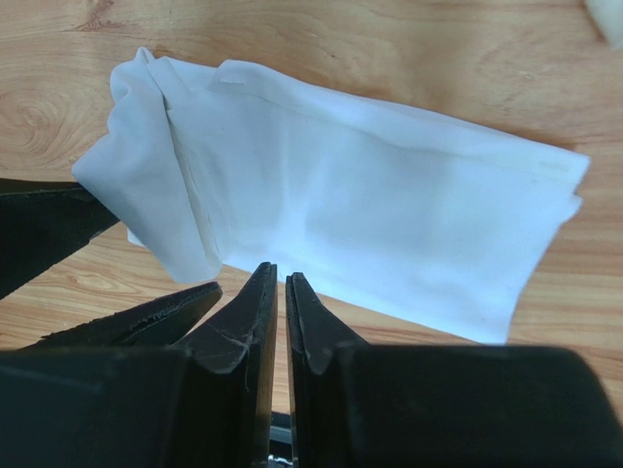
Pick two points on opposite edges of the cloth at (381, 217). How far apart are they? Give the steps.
Actual size ~ 16.1 cm
Edge pixels: (99, 140), (539, 260)
Apparent size = sqrt((539 - 99)**2 + (260 - 140)**2) = 456 px
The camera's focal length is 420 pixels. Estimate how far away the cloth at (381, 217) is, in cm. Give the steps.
Depth = focal length * actual size / apparent size = 420 * 16.1 / 456 = 14.8 cm
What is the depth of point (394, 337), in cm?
18.5
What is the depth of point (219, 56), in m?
0.15
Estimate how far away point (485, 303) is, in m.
0.16
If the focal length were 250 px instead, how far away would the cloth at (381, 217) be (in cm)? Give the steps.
Depth = focal length * actual size / apparent size = 250 * 16.1 / 456 = 8.8 cm
